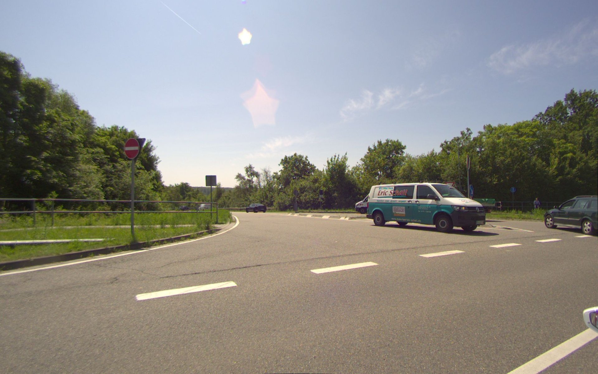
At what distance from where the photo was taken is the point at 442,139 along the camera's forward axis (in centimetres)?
4407

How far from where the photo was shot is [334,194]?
42.6m

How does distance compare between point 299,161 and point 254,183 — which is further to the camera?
point 254,183

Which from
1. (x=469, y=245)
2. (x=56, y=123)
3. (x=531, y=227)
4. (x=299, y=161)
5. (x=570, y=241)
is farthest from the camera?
(x=299, y=161)

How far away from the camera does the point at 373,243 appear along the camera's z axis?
324 inches

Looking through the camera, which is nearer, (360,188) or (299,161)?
(360,188)

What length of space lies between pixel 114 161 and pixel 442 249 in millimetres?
31159

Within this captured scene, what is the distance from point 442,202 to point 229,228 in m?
8.38

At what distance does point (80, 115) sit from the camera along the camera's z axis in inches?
1144

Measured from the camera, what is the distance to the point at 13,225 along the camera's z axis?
10131mm

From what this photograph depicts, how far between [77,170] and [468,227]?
24.1m

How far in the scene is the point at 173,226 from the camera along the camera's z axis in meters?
10.8

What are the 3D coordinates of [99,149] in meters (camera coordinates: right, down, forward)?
(-19.09, -3.65, 28.99)

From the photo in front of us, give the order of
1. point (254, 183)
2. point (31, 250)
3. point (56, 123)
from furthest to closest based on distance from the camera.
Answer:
point (254, 183) → point (56, 123) → point (31, 250)

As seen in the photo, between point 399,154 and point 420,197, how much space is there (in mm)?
31179

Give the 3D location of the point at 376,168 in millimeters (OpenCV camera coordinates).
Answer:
(10405, -2810, 42366)

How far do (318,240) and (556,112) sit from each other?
1933 inches

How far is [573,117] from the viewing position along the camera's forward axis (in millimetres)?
43109

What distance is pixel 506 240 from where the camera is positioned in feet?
30.4

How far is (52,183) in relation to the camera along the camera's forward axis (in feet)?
70.4

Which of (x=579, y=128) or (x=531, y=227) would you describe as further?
(x=579, y=128)

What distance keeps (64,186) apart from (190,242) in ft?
64.7

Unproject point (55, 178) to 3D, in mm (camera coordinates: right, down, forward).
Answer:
(-15816, -696, 19746)
